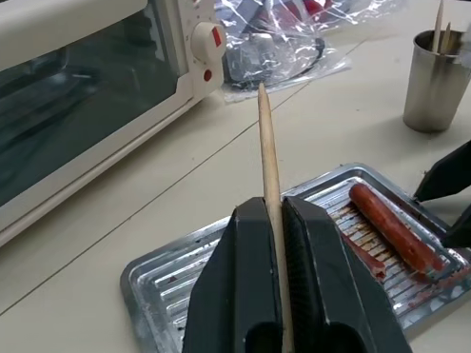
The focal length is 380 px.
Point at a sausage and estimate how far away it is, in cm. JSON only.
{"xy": [418, 256], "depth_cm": 25.7}
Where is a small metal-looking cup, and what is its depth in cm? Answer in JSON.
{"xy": [440, 81], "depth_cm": 34.6}
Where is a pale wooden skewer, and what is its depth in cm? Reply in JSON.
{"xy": [265, 128], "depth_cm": 14.7}
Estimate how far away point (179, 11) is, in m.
0.344
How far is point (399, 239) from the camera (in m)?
0.270
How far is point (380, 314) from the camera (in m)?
0.063
